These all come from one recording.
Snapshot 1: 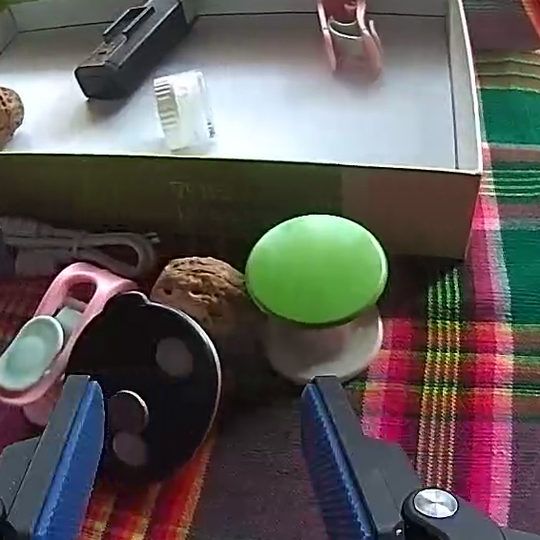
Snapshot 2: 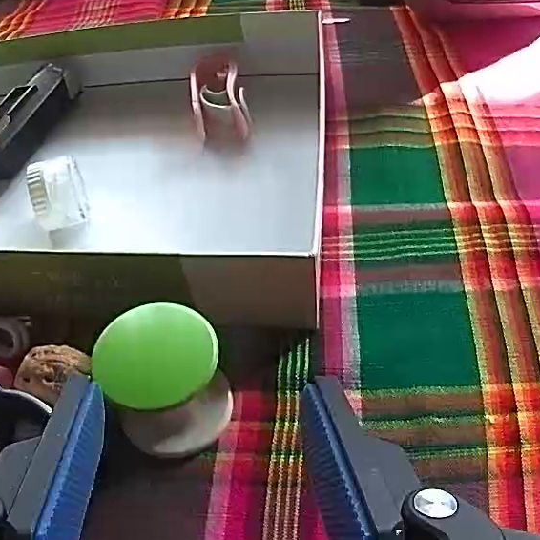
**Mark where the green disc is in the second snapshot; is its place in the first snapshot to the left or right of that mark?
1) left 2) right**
2)

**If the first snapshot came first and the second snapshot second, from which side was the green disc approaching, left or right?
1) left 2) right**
2)

